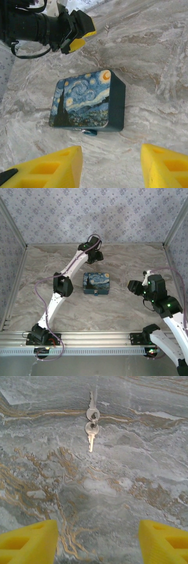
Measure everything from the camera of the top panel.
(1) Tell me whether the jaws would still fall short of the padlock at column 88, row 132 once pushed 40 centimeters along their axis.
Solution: nope
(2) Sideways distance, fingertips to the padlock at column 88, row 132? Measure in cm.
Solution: left 4.9 centimeters
